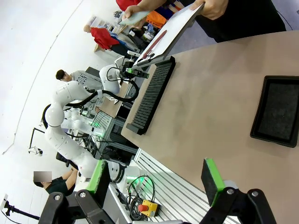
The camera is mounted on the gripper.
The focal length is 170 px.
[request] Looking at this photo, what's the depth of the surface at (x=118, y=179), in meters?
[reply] Around 0.967 meters
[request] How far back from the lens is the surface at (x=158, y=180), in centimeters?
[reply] Around 89.2 centimeters
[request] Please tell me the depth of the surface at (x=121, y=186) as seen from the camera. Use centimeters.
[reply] Around 98.8 centimeters
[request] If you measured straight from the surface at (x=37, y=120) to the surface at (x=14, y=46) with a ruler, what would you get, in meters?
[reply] Around 2.447 meters
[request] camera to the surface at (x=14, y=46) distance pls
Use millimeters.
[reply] Around 3511 millimeters
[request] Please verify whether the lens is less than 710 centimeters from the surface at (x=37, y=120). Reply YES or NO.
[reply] YES
